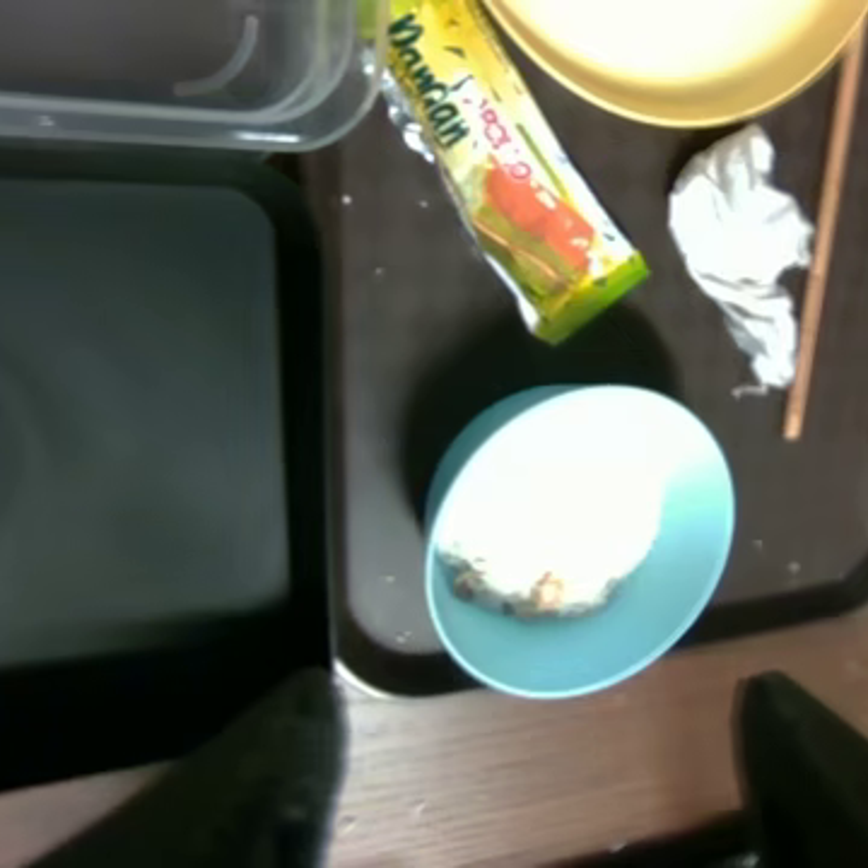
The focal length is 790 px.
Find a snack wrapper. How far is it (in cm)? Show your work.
Position in the image: (565, 261)
Edge pixels: (450, 187), (547, 124)
Span in pixels = √((547 − 450)² + (187 − 124)²) = 116 px
Physical span ≈ 3.9 cm
Depth = focal length × physical span ÷ span in pixels = 790 × 3.9 ÷ 116 = 26.6 cm
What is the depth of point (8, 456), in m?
0.238
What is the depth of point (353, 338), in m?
0.268
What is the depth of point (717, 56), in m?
0.281
